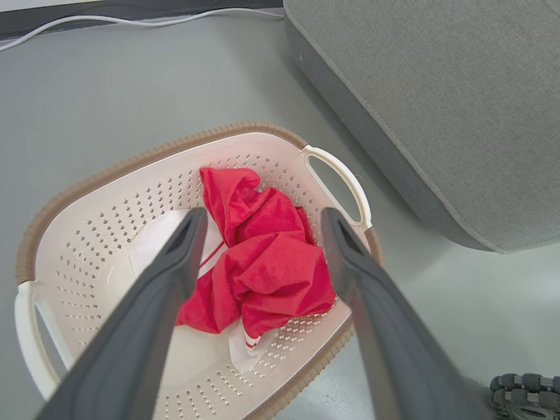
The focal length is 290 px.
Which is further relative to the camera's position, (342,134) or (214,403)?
(342,134)

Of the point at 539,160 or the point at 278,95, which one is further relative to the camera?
the point at 278,95

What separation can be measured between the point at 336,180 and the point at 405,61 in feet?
0.58

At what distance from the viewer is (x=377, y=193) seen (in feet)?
1.55

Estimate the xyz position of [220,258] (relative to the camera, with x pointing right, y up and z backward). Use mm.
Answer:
(-57, -46, -266)

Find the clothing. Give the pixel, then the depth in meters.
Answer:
[267,275], 0.244 meters

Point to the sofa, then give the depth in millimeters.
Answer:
[465, 104], 314 millimeters

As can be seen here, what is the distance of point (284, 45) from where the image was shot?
1.777ft

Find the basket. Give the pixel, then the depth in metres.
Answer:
(80, 250), 0.216 metres

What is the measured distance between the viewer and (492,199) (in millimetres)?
335

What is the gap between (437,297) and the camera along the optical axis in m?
0.43

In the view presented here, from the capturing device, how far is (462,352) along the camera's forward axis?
408 mm

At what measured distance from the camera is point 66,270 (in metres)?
0.20

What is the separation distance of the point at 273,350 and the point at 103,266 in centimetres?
18.2

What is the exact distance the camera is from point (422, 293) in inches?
16.55

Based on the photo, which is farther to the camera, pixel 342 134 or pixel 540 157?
pixel 342 134

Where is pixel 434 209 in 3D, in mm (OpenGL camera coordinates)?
(205, 1, -397)

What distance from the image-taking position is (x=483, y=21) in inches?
10.94

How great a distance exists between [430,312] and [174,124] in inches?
17.40

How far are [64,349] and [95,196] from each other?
104 mm
